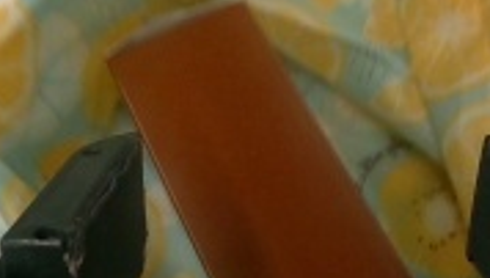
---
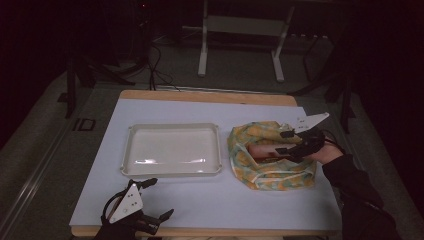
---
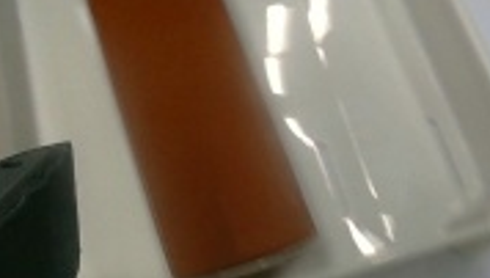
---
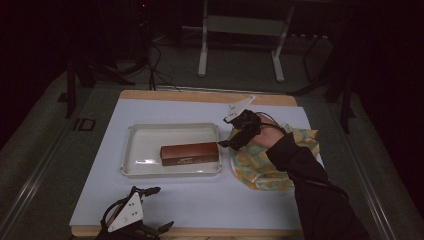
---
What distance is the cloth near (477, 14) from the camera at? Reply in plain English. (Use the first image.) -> Its depth is about 7.6 inches.
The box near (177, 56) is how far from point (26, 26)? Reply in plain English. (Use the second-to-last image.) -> Somewhere around 3.9 inches.
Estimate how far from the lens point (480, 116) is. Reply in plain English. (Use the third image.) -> 10.1 inches or so.
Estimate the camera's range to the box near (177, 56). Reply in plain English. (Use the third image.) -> 8.3 inches.
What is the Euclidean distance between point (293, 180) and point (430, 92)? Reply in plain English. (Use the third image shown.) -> Somewhere around 4.5 inches.
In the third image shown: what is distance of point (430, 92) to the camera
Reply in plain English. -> Its depth is about 11.0 inches.
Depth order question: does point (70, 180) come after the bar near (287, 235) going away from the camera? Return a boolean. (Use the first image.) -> False
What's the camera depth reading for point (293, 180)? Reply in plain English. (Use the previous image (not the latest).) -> 7.8 inches from the camera.
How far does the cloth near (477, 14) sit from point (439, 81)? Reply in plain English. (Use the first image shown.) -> About 0.9 inches.
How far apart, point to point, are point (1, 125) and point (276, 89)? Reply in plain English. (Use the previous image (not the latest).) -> Roughly 4.6 inches in a straight line.
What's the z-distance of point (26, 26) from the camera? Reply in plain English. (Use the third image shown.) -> I'd say 10.6 inches.
